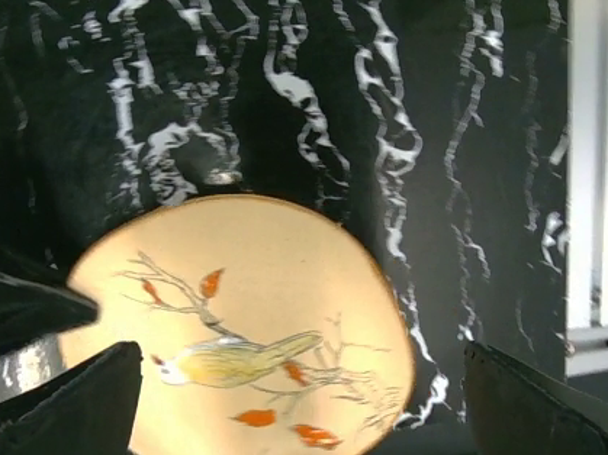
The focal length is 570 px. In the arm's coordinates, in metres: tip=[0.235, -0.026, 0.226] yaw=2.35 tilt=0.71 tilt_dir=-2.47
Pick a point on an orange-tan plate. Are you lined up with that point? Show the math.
Orange-tan plate: pixel (260, 312)
Where the gripper would land if lowered straight down: (274, 268)
Gap right in the image ~ -0.008 m
Gap up in the image ~ -0.027 m
Image right, in the arm's axes = (cos(yaw), sin(yaw)) = (cos(2.35), sin(2.35)) = (-0.703, 0.711)
Image up, in the arm's axes = (-sin(yaw), cos(yaw)) = (-0.711, -0.703)
Move = gap right * image right + gap up * image up = -0.008 * (-0.703, 0.711) + (-0.027) * (-0.711, -0.703) = (0.025, 0.013) m
Goal = tip + move = (0.235, -0.026) + (0.025, 0.013) = (0.260, -0.013) m
Distance to move = sqrt(0.025**2 + 0.013**2) = 0.028 m
Lined up (within 0.02 m)? 0.028 >= 0.02, so no
